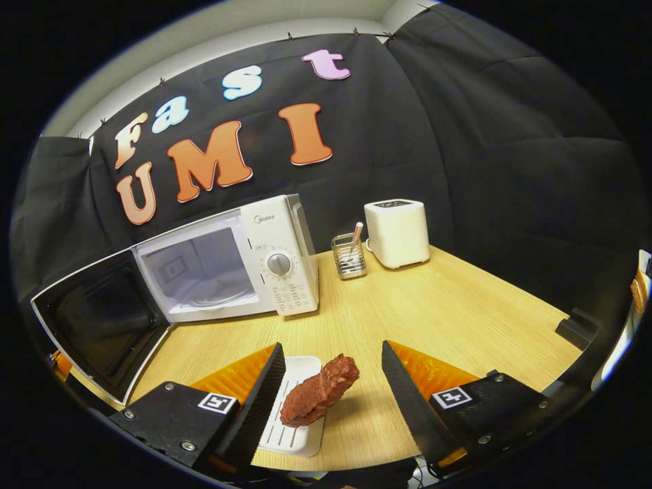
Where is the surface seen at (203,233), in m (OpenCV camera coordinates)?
(-0.235, -0.026, 0.365)

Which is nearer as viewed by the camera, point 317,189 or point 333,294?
point 333,294

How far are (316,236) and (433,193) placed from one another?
50.2 cm

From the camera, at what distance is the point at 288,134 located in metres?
0.692

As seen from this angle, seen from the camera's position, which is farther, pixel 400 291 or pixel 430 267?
pixel 430 267

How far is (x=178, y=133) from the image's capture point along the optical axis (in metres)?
0.632

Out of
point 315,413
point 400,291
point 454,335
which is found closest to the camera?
point 315,413

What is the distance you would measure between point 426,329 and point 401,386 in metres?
0.225

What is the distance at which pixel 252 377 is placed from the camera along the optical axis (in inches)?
3.69

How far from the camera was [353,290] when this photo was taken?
1.521 ft

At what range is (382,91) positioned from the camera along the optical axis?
63.8cm

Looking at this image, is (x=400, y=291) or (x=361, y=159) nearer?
(x=400, y=291)

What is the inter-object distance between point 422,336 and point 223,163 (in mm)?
852

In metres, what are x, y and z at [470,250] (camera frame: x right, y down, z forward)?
(0.559, 0.021, 0.701)

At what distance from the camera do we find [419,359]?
10.4 centimetres

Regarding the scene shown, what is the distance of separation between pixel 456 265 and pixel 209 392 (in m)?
0.511

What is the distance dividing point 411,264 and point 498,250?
1.304ft

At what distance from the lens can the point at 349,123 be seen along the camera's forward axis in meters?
0.687

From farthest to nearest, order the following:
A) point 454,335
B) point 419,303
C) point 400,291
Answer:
point 400,291 > point 419,303 > point 454,335

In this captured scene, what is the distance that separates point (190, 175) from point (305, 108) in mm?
539

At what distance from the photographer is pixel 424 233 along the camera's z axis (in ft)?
1.493

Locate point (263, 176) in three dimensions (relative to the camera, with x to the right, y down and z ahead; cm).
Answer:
(-23.0, -28.3, 73.4)

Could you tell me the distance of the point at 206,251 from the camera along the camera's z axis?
0.622 metres
